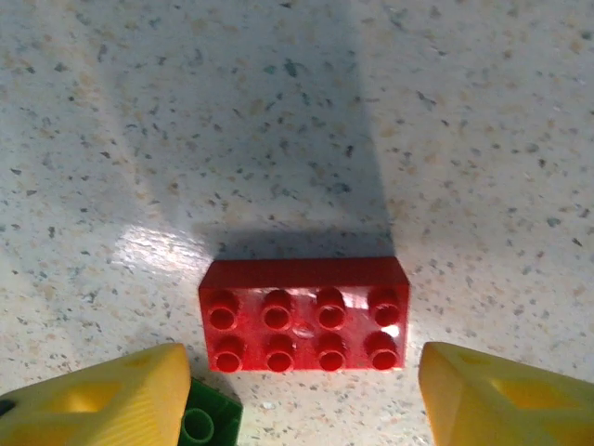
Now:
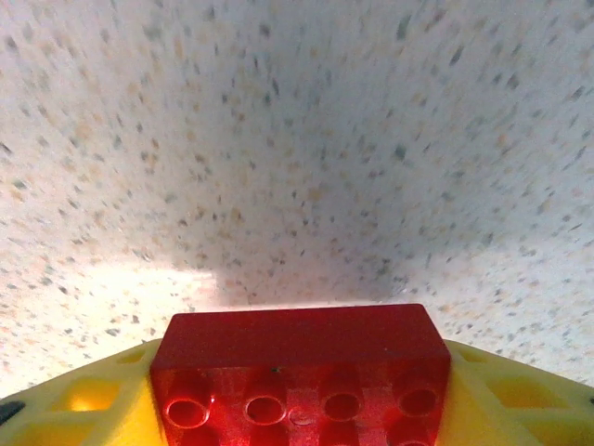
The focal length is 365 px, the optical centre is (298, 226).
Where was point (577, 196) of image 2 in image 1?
out of view
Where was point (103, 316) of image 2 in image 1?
[558, 202]
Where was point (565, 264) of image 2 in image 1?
out of view
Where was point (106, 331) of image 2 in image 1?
[548, 219]
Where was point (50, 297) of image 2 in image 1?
[523, 168]
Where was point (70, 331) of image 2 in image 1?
[514, 210]
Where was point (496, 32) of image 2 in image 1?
out of view
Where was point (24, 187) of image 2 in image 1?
[590, 38]
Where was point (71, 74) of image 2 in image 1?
out of view
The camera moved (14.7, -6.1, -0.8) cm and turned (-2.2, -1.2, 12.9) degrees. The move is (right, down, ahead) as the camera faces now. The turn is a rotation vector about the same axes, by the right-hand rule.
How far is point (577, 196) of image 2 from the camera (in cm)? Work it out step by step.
Match in image 1: out of view, so can't triangulate
Depth by eye ~ 11.1 cm
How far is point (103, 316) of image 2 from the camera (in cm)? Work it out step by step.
Match in image 1: (558, 202)
Lens distortion: small
Corrected for the turn = (558, 202) rotated by (2.2, 1.2, -12.9) degrees = (558, 128)
Parallax in x = 558 - 103 = 455 px
Pixels from centre = 558 - 298 = 260 px
Depth = (focal length * move right - pixels from centre * move ahead) / parallax = (365 * 14.7 - 260 * (-0.8)) / 455 = (5365.5 - (-208)) / 455 = 5573.5 / 455 = 12.2 cm
